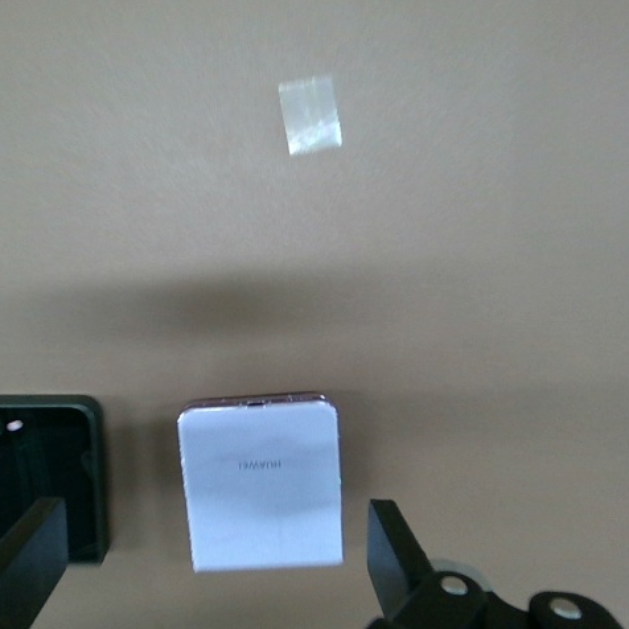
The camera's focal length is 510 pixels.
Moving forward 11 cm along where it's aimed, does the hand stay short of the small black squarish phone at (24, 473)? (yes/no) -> no
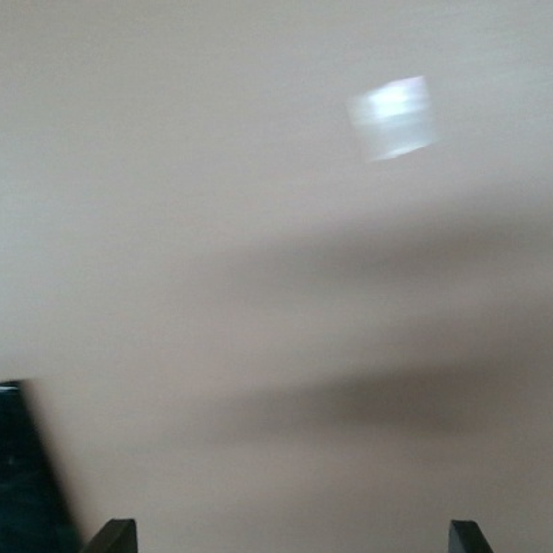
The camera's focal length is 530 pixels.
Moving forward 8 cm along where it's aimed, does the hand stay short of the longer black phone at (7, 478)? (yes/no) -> yes
